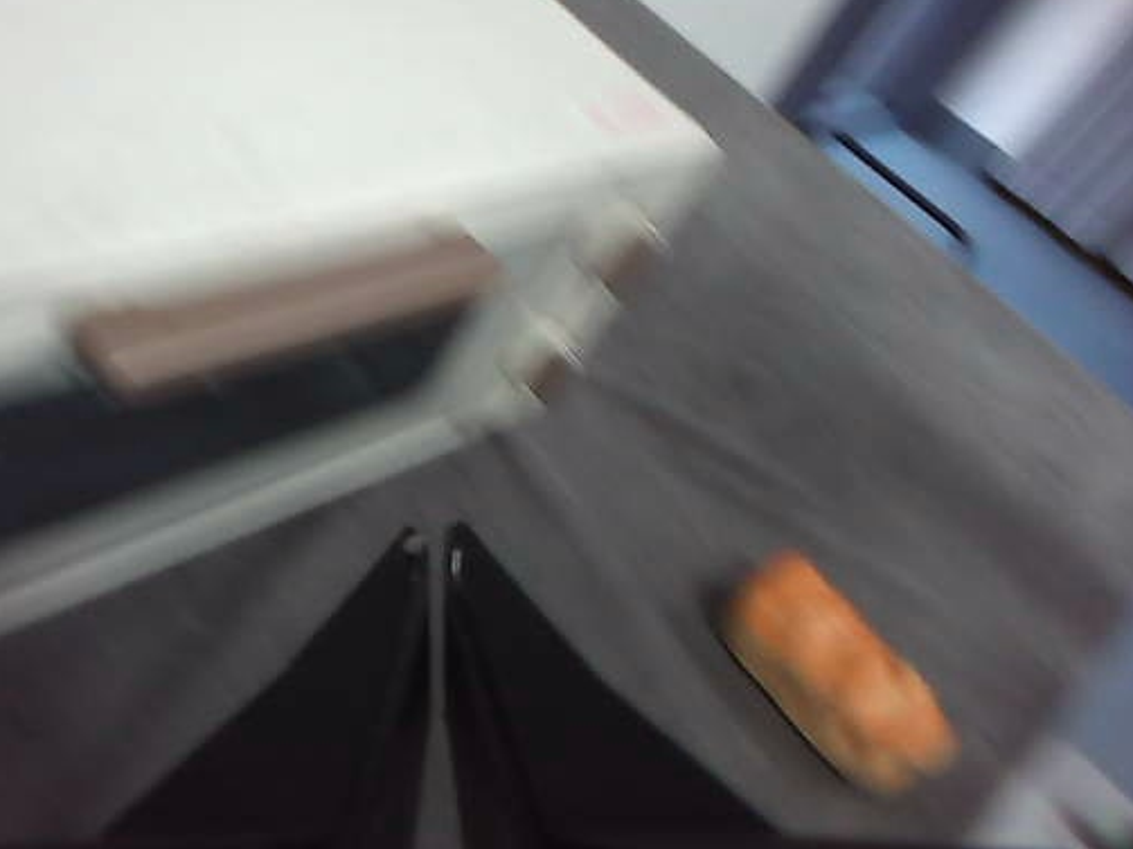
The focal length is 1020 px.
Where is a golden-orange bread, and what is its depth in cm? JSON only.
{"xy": [832, 669], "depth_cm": 46.6}
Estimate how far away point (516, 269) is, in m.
0.405
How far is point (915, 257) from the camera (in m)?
0.904
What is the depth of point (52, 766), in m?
0.356
